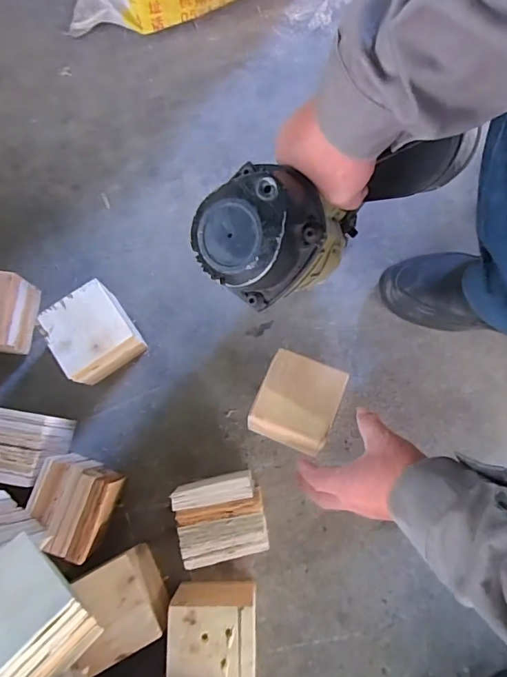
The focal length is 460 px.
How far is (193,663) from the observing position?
0.49m

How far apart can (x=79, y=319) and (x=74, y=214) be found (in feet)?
0.65

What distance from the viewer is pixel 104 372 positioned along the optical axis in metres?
0.61

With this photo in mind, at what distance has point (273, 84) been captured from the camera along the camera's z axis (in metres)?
0.71

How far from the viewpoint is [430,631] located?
0.56 metres

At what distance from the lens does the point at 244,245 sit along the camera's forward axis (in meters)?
0.37

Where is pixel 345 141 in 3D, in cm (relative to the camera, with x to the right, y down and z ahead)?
(7.1, -15.1, 35.3)

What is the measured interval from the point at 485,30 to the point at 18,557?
510 mm

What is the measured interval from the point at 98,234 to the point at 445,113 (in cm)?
50.5

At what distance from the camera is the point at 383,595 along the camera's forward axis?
1.891 ft

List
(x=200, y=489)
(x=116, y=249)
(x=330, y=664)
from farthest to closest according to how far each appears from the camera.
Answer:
1. (x=116, y=249)
2. (x=330, y=664)
3. (x=200, y=489)

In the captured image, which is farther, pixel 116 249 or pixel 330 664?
pixel 116 249

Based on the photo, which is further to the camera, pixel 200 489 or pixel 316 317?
pixel 316 317

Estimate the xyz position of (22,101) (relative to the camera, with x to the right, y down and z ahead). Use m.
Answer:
(-0.361, -0.370, 0.719)

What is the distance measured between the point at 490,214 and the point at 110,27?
0.65m

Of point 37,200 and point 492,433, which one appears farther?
point 37,200

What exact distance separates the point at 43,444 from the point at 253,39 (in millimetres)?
685

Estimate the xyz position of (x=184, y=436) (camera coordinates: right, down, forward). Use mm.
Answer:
(-91, 131, 612)

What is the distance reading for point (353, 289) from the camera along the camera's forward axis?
647 mm

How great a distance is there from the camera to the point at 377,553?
0.58m

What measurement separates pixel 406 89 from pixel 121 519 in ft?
1.85

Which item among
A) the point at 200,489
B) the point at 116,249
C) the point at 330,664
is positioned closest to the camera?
the point at 200,489

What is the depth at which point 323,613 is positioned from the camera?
1.872 ft
